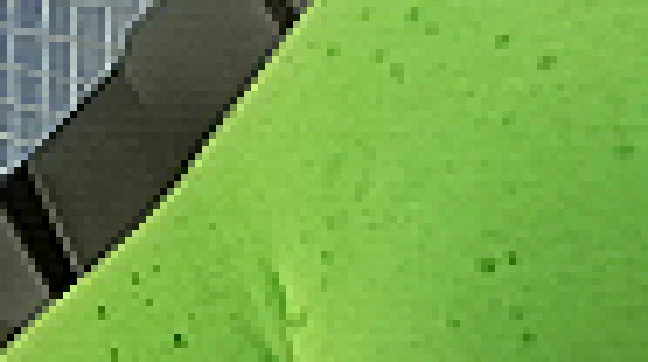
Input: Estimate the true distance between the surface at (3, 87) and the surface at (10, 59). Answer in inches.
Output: 1.8 in
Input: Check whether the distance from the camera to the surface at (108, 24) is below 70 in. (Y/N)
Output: Y
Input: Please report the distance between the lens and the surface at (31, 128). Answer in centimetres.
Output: 84.9 cm
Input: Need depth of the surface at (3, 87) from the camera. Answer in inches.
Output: 33.4 in
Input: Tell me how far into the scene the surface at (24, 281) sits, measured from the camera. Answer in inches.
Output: 20.7 in
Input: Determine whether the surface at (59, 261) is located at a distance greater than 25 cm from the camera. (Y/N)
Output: Y
